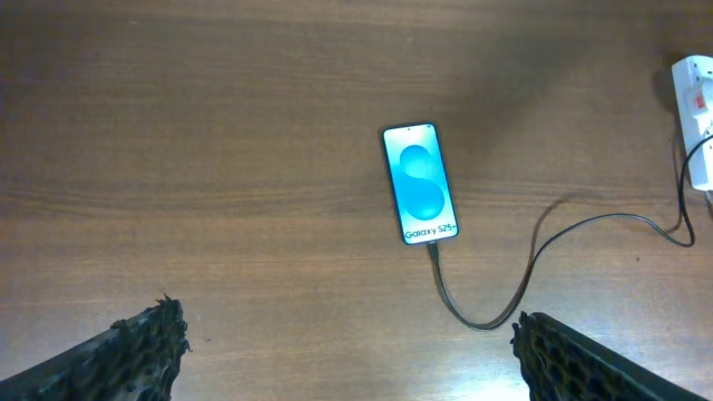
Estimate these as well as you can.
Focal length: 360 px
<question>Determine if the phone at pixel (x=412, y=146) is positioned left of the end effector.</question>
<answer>no</answer>
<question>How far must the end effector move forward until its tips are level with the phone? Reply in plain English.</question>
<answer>Measured along the approach axis, the fingertips are short of the phone by 15.9 inches.</answer>
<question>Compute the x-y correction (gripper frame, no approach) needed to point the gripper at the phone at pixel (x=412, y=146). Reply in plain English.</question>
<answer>The sideways and vertical offset from the gripper's axis to the phone at pixel (x=412, y=146) is 3.0 inches to the right and 3.1 inches down.</answer>
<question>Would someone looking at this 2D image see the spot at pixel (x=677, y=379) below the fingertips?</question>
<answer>Yes.</answer>
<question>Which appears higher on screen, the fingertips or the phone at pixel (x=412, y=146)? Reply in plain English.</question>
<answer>The phone at pixel (x=412, y=146) is higher in the shot.</answer>
